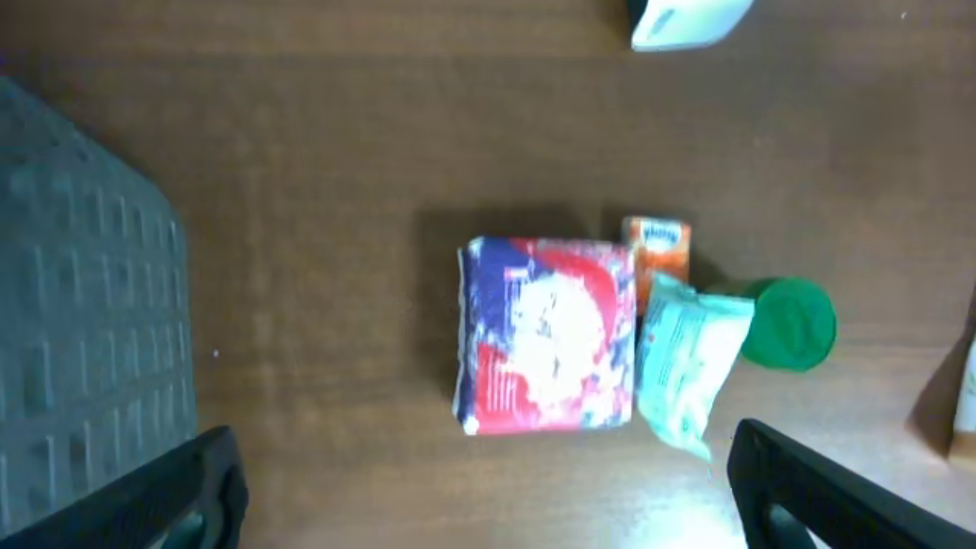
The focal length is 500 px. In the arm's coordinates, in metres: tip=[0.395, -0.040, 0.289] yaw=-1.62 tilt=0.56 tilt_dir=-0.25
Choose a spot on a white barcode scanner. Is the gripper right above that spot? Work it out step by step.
White barcode scanner: pixel (676, 23)
Spot straight below the gripper: (441, 352)
Offset right in the picture ≈ 0.181 m
Offset up in the picture ≈ 0.264 m
Picture right, in the arm's axes = (cos(yaw), sin(yaw)) = (cos(-1.62), sin(-1.62)) = (-0.049, -0.999)
Picture up, in the arm's axes = (-sin(yaw), cos(yaw)) = (0.999, -0.049)
Move = offset right × picture right + offset up × picture up = 0.181 × (-0.049, -0.999) + 0.264 × (0.999, -0.049) = (0.255, -0.194) m
Goal = tip + move = (0.395, -0.040) + (0.255, -0.194) = (0.650, -0.234) m
Length of the move = √(0.255² + (-0.194)²) = 0.320 m
Lined up (within 0.02 m)? 0.320 ≥ 0.02, so no
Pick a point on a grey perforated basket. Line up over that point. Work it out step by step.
Grey perforated basket: pixel (96, 368)
Spot straight below the gripper: (441, 352)
Offset right in the picture ≈ -0.168 m
Offset up in the picture ≈ 0.000 m
Picture right, in the arm's axes = (cos(yaw), sin(yaw)) = (cos(-1.62), sin(-1.62)) = (-0.049, -0.999)
Picture up, in the arm's axes = (-sin(yaw), cos(yaw)) = (0.999, -0.049)
Move = offset right × picture right + offset up × picture up = -0.168 × (-0.049, -0.999) + 0.000 × (0.999, -0.049) = (0.008, 0.168) m
Goal = tip + move = (0.395, -0.040) + (0.008, 0.168) = (0.403, 0.128) m
Length of the move = √(0.008² + 0.168²) = 0.168 m
Lined up before the move (within 0.02 m)? 0.168 ≥ 0.02, so no
